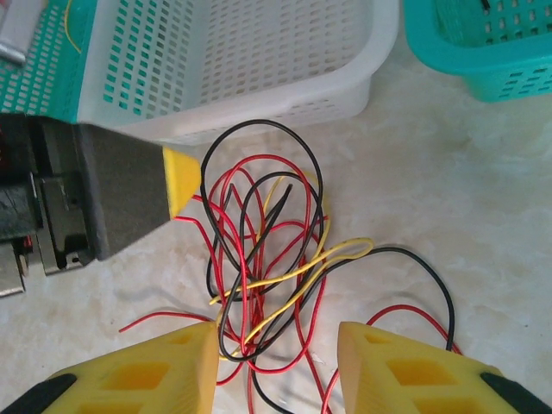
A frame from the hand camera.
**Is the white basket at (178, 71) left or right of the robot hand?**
left

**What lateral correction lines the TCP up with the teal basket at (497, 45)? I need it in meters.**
right by 0.098 m

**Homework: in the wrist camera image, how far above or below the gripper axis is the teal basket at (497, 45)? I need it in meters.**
up by 0.074 m

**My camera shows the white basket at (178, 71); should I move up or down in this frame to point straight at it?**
up

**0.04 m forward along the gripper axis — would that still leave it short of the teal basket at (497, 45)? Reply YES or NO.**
YES

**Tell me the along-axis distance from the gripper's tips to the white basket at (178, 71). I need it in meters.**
0.330 m

